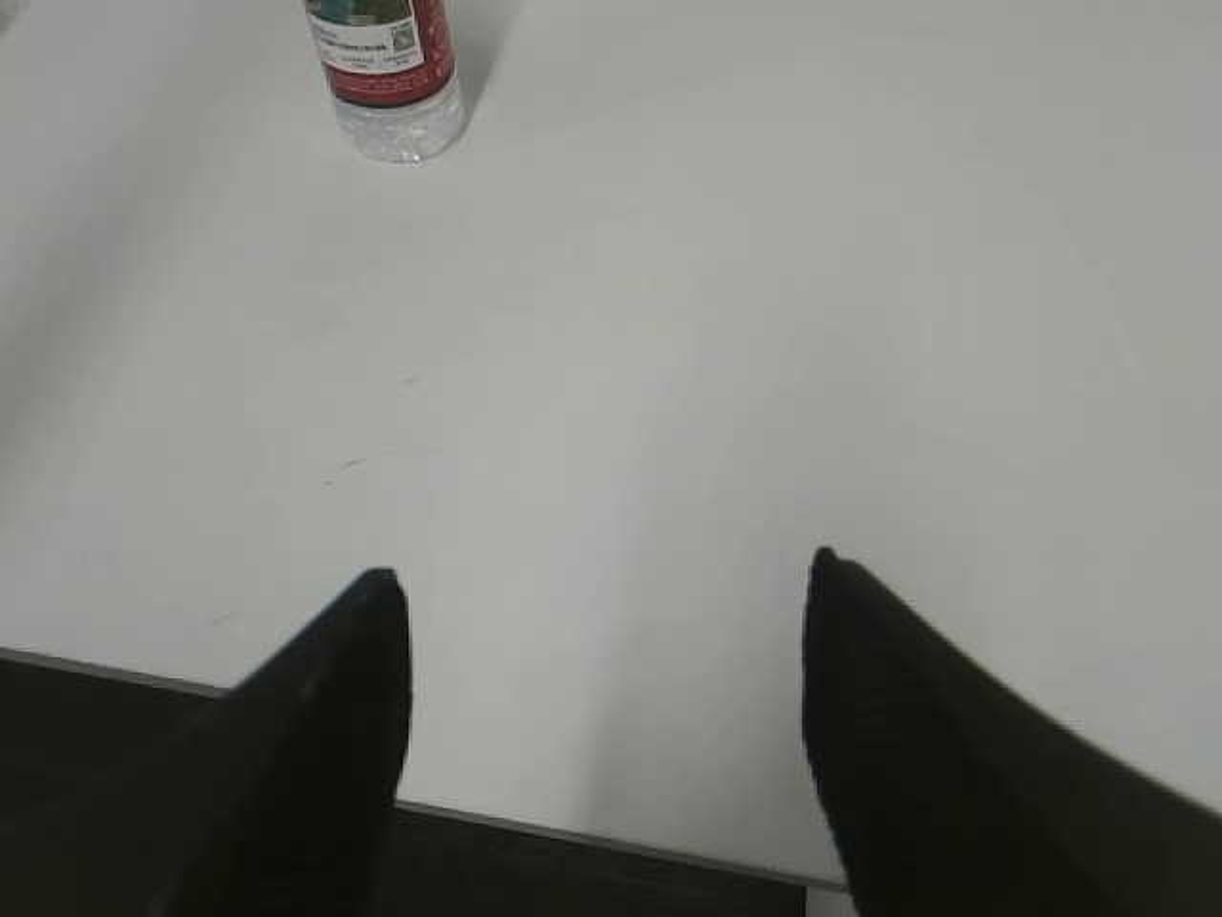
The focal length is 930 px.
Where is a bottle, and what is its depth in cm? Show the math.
Position in the image: (384, 48)
Edge pixels: (331, 86), (453, 62)
Apparent size = √((453 − 331)² + (86 − 62)²) = 124 px
Actual size ≈ 5.9 cm
Distance from the camera = focal length × actual size / apparent size = 930 × 5.9 / 124 = 44.2 cm
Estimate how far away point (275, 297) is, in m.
0.431
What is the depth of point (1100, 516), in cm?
37.0
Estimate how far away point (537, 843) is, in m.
0.304
